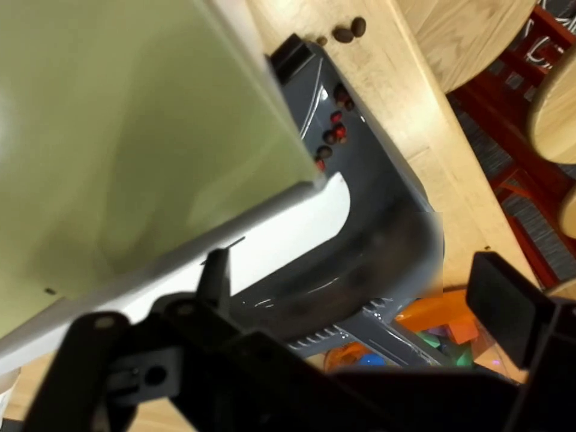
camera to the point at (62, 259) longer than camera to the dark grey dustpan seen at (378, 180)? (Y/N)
N
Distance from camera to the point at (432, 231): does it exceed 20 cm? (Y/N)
Y
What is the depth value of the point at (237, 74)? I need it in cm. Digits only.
8
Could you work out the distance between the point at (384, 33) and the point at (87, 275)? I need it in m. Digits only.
0.22
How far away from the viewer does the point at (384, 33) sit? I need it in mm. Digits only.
266
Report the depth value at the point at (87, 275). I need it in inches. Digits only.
5
